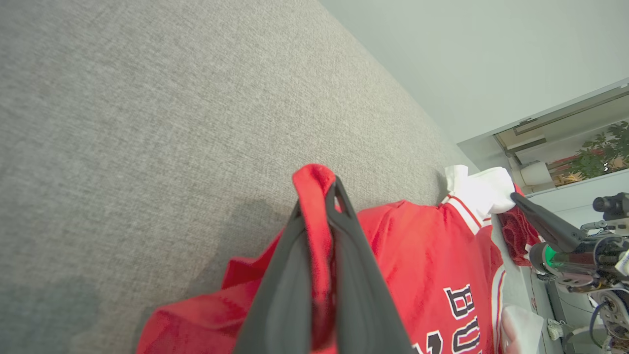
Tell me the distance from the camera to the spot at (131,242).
Around 9.0 cm.

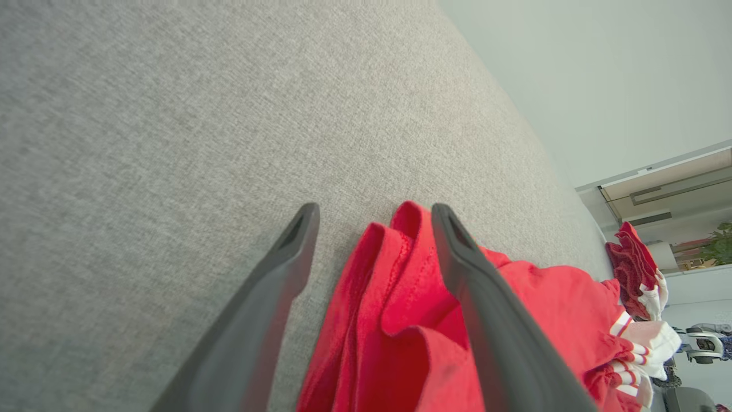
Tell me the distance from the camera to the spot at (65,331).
Around 8.0 cm.

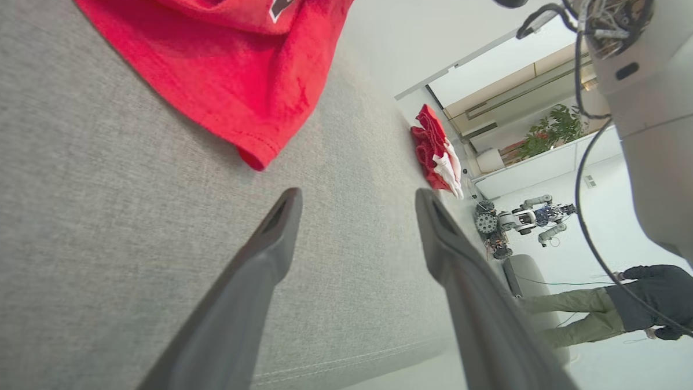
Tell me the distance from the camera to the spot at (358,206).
Around 28.2 cm.

